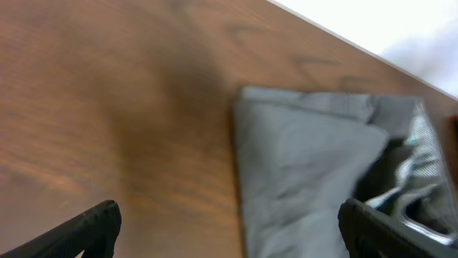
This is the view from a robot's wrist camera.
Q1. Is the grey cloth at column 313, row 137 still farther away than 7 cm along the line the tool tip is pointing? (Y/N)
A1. Y

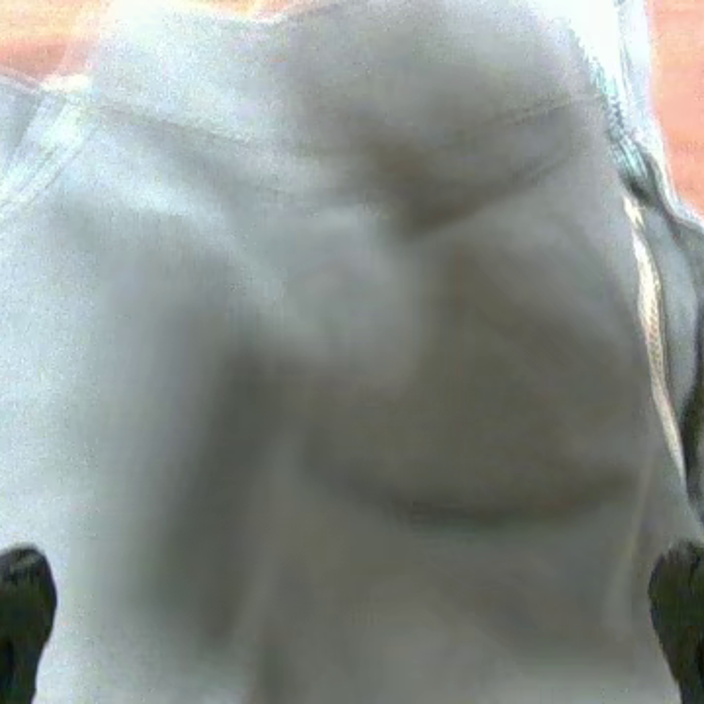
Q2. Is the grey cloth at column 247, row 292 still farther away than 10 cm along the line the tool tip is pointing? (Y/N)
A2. Y

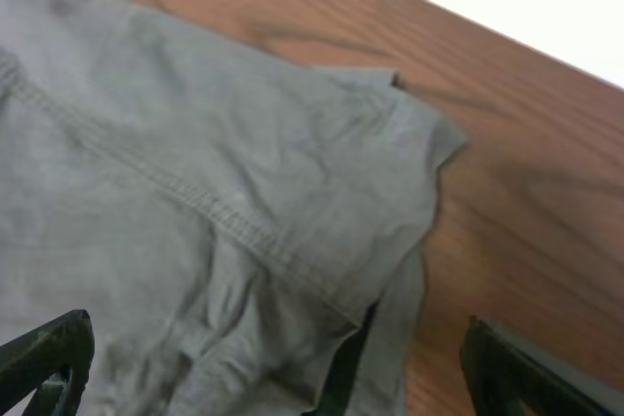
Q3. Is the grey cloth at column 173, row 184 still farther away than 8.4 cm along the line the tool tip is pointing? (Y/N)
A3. Y

